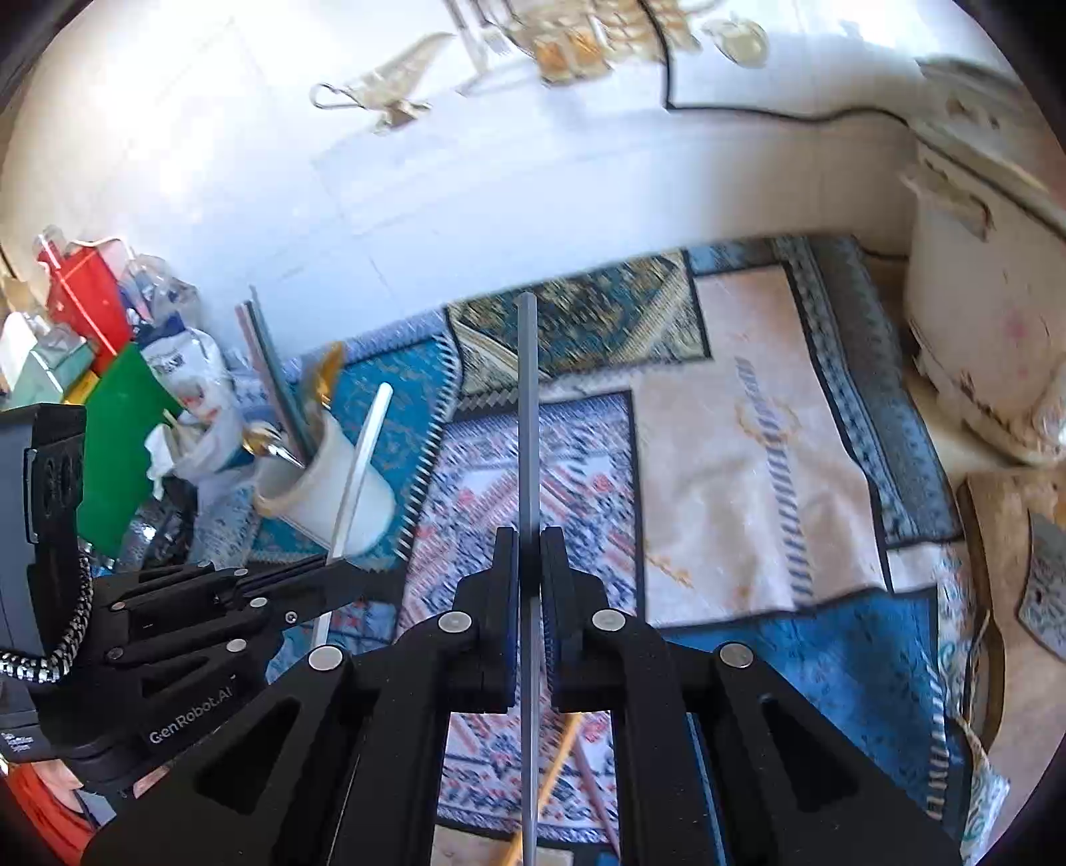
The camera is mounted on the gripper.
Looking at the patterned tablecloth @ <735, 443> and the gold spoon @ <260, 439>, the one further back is the gold spoon.
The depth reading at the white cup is 261 mm.
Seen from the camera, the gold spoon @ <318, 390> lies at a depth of 258 mm.
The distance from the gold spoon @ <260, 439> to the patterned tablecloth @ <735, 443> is 379 mm.
